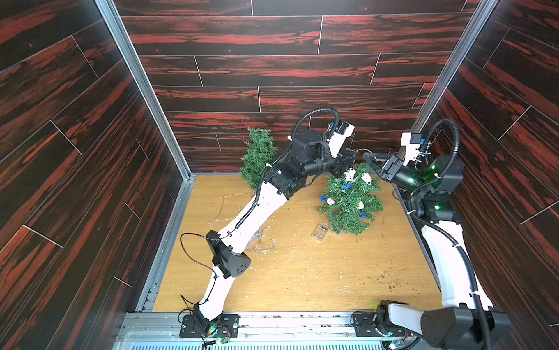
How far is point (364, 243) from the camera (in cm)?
95.4
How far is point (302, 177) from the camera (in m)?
0.524
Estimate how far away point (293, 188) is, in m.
0.512
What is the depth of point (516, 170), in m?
0.596
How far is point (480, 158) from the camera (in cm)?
70.0
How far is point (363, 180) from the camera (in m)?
0.703
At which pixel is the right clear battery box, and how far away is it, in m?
(320, 230), 0.984 m
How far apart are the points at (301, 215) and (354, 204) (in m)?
0.327
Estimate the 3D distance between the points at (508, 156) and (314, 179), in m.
0.563
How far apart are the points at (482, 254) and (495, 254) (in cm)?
4.0
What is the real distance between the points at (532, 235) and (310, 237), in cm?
67.0
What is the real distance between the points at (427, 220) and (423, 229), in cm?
3.0
